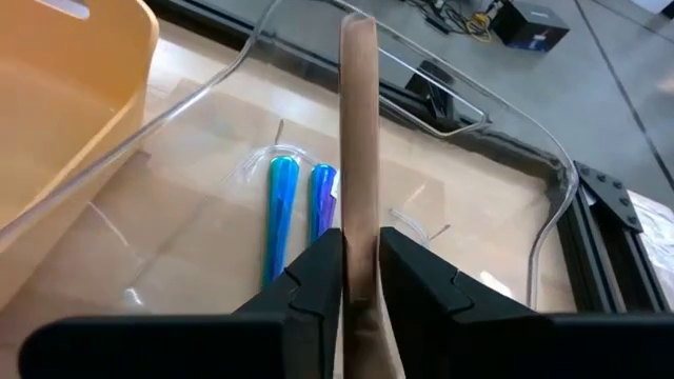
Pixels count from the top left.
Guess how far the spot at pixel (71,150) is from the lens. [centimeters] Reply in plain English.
The spot at pixel (71,150) is at a depth of 19.6 centimeters.
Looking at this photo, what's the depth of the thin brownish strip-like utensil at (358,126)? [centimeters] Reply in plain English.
The z-distance from the camera to the thin brownish strip-like utensil at (358,126) is 10.2 centimeters.
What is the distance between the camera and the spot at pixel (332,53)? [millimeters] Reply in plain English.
The z-distance from the camera to the spot at pixel (332,53) is 326 millimeters.
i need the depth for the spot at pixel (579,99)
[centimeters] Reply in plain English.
The spot at pixel (579,99) has a depth from the camera of 235.7 centimeters.
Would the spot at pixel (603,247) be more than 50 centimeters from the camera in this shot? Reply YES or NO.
NO
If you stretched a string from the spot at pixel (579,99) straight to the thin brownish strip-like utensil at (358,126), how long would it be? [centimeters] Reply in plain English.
The spot at pixel (579,99) and the thin brownish strip-like utensil at (358,126) sit about 288.4 centimeters from each other.
